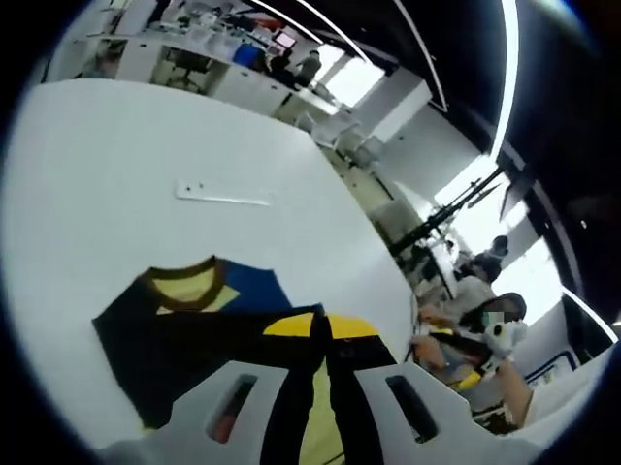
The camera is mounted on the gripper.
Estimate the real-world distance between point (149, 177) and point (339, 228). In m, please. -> 0.56 metres
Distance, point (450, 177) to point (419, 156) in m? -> 0.91 metres
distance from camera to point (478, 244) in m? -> 3.25 metres
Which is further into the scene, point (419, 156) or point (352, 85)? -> Point (352, 85)
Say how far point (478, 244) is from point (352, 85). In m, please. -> 5.57 metres
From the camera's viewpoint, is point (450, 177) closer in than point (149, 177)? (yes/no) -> No
